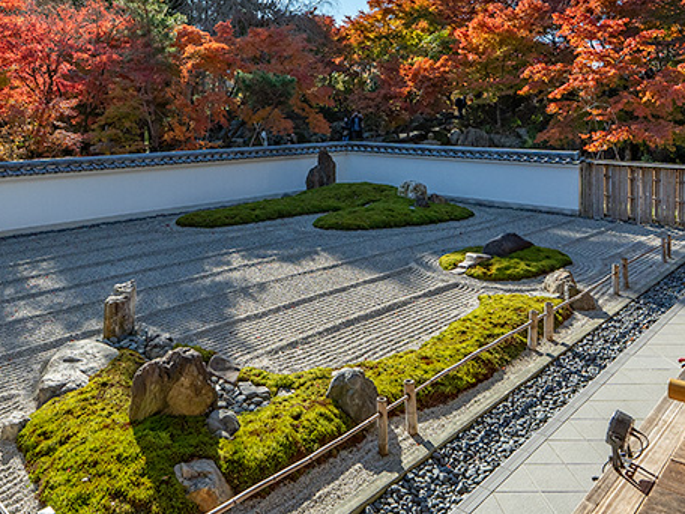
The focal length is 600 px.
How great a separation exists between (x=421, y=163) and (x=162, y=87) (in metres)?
7.82

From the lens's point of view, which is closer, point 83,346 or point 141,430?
point 141,430

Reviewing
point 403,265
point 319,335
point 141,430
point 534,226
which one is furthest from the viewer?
point 534,226

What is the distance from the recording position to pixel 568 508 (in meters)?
4.15

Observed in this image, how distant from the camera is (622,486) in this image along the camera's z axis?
2.83 meters

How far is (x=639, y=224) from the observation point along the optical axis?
14.2 meters

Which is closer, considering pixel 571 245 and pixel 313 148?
pixel 571 245

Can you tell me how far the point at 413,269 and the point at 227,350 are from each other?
14.2 ft

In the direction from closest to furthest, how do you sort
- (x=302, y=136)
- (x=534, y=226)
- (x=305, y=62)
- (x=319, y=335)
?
(x=319, y=335)
(x=534, y=226)
(x=305, y=62)
(x=302, y=136)

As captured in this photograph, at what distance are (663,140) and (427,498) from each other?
11.2 meters

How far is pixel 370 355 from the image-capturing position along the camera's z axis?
6.56 m

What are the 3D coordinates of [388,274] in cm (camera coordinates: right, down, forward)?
(73, 28, 983)

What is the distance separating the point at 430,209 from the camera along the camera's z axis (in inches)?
585

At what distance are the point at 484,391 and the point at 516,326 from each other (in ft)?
5.35

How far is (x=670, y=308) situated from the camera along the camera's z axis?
8446mm

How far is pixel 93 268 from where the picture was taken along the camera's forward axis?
10.0 m

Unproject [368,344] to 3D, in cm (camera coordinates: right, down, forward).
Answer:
(29, 100, 687)

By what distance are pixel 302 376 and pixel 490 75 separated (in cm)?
1265

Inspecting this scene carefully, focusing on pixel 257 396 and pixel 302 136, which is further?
pixel 302 136

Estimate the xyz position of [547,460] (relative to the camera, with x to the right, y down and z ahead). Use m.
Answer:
(1.57, 1.57, 4.75)

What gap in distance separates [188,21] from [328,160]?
737 centimetres

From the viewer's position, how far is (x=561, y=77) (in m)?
15.0

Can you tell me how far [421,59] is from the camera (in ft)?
59.3
